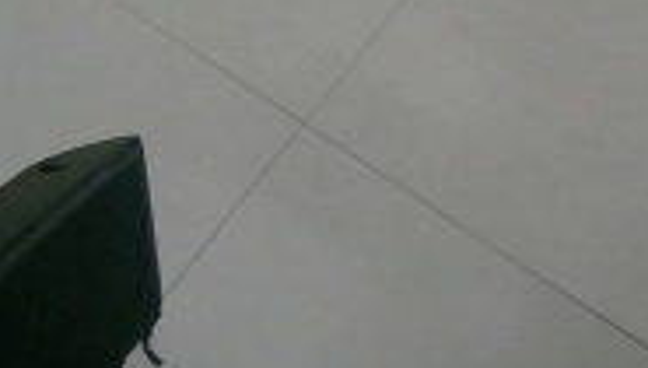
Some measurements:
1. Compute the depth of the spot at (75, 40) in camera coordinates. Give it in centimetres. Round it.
22
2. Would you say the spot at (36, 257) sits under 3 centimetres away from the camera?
no
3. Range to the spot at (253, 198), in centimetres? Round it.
19
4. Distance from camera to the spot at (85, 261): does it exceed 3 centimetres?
yes
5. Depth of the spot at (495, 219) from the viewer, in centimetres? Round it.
17
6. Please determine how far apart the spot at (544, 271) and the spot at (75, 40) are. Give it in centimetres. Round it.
14
